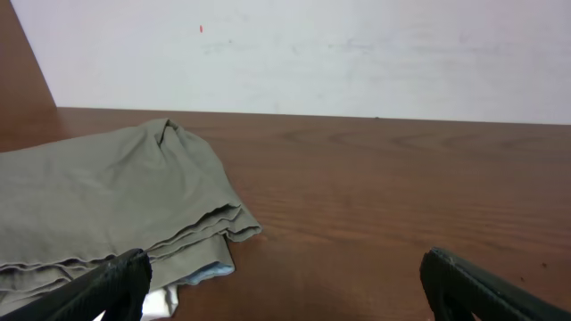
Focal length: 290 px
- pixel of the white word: white word not visible
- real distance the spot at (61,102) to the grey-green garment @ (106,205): 20.6 in
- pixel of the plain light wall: (358,53)
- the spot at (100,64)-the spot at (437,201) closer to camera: the spot at (437,201)
